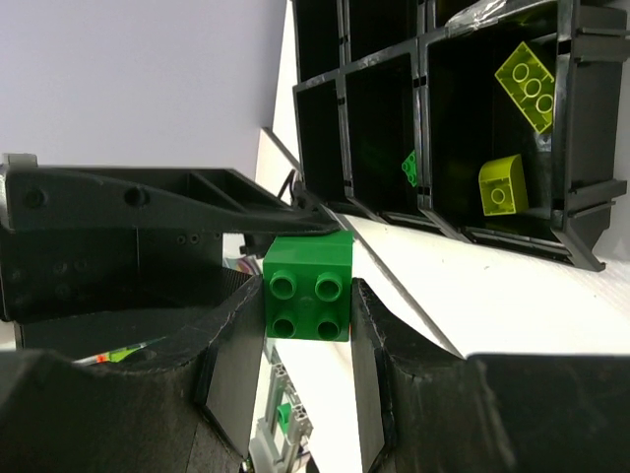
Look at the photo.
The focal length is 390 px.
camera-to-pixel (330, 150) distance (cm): 54.3
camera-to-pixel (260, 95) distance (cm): 79.7
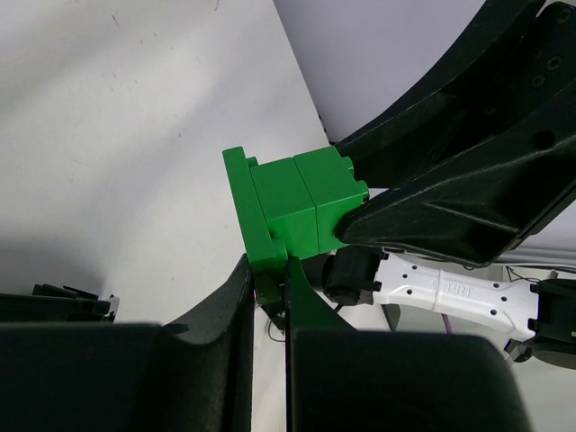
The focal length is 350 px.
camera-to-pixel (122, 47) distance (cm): 33.6
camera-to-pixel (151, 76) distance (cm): 36.2
